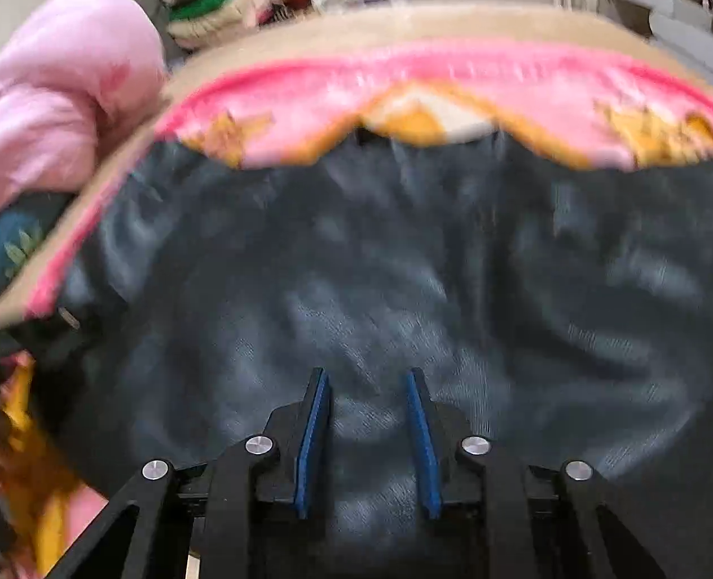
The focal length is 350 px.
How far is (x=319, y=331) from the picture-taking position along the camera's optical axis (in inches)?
5.16

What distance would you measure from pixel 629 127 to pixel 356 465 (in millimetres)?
383

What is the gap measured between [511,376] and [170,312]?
0.155 metres

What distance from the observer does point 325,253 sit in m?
0.152

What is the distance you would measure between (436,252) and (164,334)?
0.434 ft

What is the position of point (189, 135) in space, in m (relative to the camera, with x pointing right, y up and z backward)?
(-0.248, 0.229, -0.434)

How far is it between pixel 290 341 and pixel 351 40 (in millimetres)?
813

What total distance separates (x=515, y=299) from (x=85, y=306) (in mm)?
238

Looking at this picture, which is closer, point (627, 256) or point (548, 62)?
point (627, 256)

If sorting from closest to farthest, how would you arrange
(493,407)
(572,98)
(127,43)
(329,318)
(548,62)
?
(493,407) → (329,318) → (572,98) → (548,62) → (127,43)

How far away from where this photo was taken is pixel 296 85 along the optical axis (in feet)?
1.489

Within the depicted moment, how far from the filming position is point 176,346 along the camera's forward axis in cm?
14.3

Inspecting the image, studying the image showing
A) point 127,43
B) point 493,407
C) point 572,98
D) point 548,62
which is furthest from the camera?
point 127,43

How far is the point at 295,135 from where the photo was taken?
34.0 cm

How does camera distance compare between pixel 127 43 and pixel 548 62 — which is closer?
pixel 548 62

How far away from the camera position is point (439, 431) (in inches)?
3.22

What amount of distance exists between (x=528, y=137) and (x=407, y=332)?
23.9 cm

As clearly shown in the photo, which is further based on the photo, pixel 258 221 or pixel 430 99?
pixel 430 99

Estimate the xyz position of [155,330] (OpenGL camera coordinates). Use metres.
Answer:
(-0.100, -0.020, -0.152)

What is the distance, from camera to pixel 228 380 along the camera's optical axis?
0.420ft

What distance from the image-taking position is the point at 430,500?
0.062m

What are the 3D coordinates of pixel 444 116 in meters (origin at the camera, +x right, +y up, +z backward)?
(0.085, 0.169, -0.301)

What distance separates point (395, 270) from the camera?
139 millimetres
